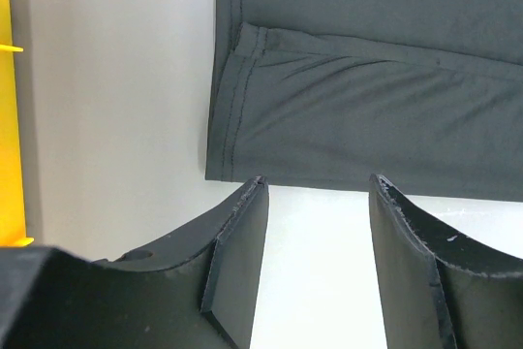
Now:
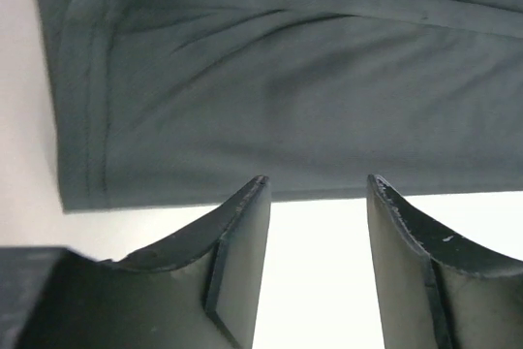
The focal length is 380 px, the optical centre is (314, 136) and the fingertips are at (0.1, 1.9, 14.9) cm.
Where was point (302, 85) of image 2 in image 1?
[360, 106]
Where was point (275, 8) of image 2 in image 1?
[345, 55]
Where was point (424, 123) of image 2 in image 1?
[446, 139]
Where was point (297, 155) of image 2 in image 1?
[355, 155]
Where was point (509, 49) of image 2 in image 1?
[502, 87]
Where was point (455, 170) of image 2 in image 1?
[475, 178]
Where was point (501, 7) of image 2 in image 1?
[491, 58]
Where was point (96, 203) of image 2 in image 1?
[225, 174]
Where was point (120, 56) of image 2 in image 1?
[254, 80]
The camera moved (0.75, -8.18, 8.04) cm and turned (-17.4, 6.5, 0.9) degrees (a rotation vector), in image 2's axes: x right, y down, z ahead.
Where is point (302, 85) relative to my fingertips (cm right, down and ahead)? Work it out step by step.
Same point in image 1: (360, 106)
Lens distortion: small
With the camera's turn undone = (360, 106) rotated by (17.4, -6.5, -0.9) degrees = (317, -17)
Parallax in y = -17 - 85 = -102 px
Pixels from centre = -17 - 136 = -153 px
Depth = (focal length · move down - pixels from centre · move ahead) / parallax = (380 · (-8.18) - (-153) · 8.04) / (-102) = (-3108.4 - (-1230.12)) / (-102) = -1878.28 / (-102) = 18.4 cm
Right of the camera = (x - centre x) · depth / focal length = (302 - 314) · 18.4 / 380 = -0.6 cm
Down from the camera = (y - centre y) · depth / focal length = (85 - 136) · 18.4 / 380 = -2.5 cm
Offset = (right, down, depth) - fingertips = (-0.6, -2.5, 18.4) - (0.1, 1.9, 14.9) = (-0.7, -4.4, 3.5) cm
If I closed now, would that point be between the fingertips? no
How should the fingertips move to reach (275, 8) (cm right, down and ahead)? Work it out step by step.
Same point in image 1: (345, 55)
Lens distortion: small
With the camera's turn undone = (345, 55) rotated by (17.4, -6.5, -0.9) degrees = (300, -78)
Parallax in y = -78 - 8 = -86 px
Pixels from centre = -78 - 136 = -214 px
Depth = (focal length · move down - pixels from centre · move ahead) / parallax = (380 · (-8.18) - (-214) · 8.04) / (-86) = (-3108.4 - (-1720.56)) / (-86) = -1387.84 / (-86) = 16.1 cm
Right of the camera = (x - centre x) · depth / focal length = (275 - 314) · 16.1 / 380 = -1.7 cm
Down from the camera = (y - centre y) · depth / focal length = (8 - 136) · 16.1 / 380 = -5.4 cm
Offset = (right, down, depth) - fingertips = (-1.7, -5.4, 16.1) - (0.1, 1.9, 14.9) = (-1.8, -7.3, 1.2) cm
If I closed now, would that point be between the fingertips? no
